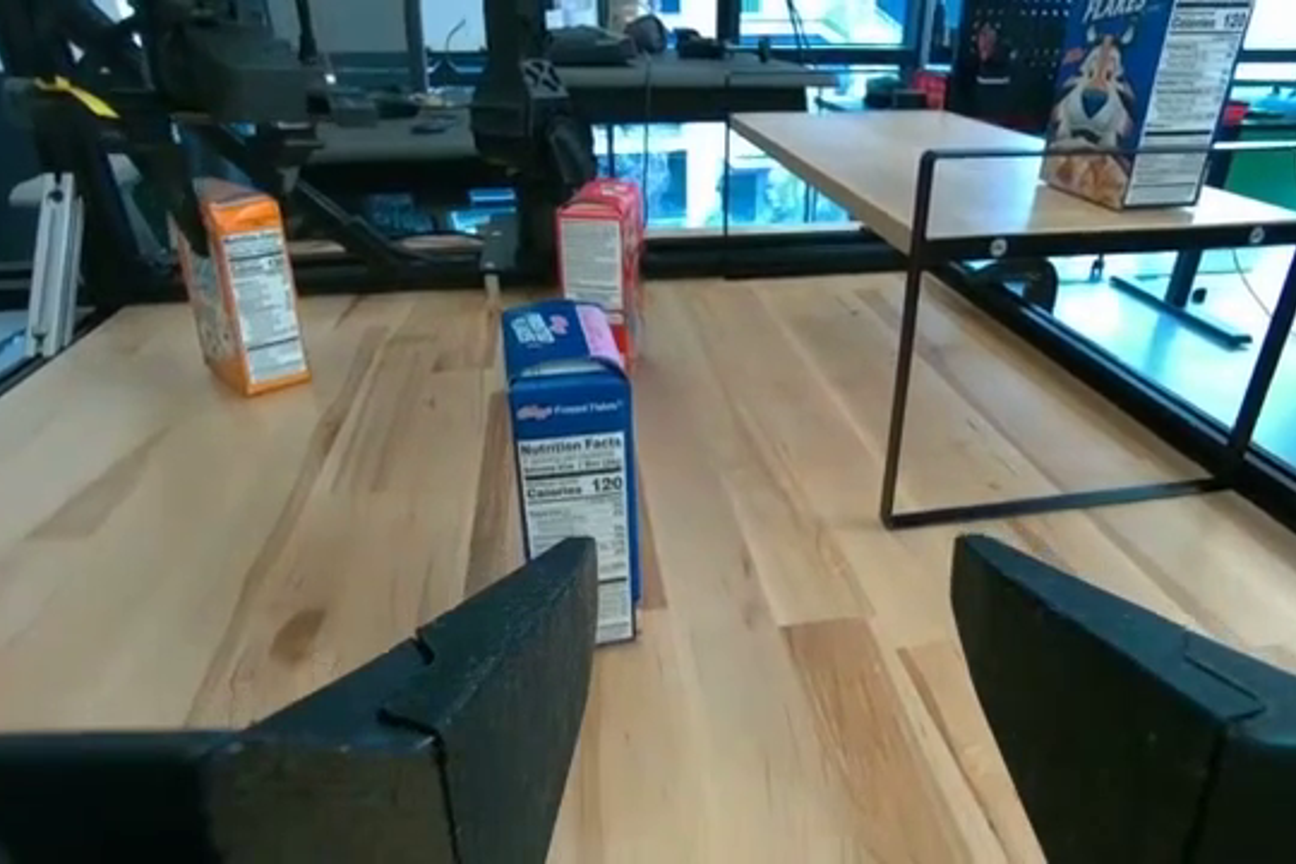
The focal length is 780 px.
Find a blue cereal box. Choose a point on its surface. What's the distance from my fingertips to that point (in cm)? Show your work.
Where the fingertips would meet: at (787, 564), depth ≈ 10.9 cm
Blue cereal box: at (1153, 49), depth ≈ 33.5 cm
Ahead = object depth - fingertip depth = 33.5 - 10.9 = 22.6 cm
Right of the fingertips ≈ 18.0 cm
Down from the fingertips ≈ -18.4 cm
Total distance = √(ahead² + right² + down²) = √(22.6² + 18.0² + (-18.4)²) = 34.3 cm
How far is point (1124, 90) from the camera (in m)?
0.354
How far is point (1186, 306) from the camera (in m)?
3.213
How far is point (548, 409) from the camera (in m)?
0.260
